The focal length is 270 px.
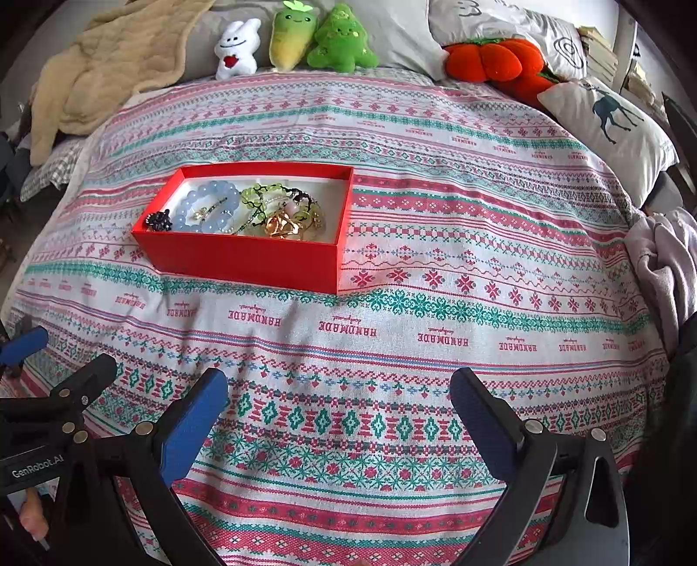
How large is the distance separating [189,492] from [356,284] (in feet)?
0.660

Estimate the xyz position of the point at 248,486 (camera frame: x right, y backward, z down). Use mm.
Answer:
(-55, -122, 114)

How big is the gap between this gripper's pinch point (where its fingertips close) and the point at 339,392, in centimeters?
4.9

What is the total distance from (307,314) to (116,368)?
6.84 inches

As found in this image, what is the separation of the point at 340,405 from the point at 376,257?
127 mm

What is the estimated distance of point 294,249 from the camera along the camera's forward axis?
6.61 inches

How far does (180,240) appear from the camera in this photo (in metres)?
0.174

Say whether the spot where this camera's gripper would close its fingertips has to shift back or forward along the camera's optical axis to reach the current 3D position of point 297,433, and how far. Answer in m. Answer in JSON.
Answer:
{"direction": "forward", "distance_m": 0.021}

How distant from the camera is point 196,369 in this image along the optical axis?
17.5cm

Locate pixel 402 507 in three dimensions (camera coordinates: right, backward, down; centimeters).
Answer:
(3.7, -12.1, 13.0)

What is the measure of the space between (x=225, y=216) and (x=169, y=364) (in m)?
0.128

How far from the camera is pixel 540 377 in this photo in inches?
6.61

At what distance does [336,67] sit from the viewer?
1.535 feet

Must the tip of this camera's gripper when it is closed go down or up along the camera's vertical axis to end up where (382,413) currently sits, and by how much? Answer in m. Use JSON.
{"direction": "down", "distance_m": 0.041}

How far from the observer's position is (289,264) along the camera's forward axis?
0.598 feet

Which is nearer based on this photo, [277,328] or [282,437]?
[282,437]

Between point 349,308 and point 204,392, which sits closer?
point 204,392

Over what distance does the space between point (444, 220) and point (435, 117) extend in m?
0.222

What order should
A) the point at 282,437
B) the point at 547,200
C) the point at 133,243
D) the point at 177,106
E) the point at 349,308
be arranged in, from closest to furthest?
the point at 282,437
the point at 349,308
the point at 133,243
the point at 547,200
the point at 177,106

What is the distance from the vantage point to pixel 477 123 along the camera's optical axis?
0.332 meters

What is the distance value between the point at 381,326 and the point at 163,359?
174 mm

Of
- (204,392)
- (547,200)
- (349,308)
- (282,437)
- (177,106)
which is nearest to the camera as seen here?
(204,392)

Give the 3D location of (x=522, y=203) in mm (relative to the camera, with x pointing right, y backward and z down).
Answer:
(229, -268, -115)

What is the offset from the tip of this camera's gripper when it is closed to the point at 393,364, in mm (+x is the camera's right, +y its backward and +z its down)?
(35, -52, 13)

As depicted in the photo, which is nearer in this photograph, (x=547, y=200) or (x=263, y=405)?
(x=263, y=405)

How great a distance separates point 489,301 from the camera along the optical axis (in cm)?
20.0

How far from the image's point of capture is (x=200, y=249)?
18.0cm
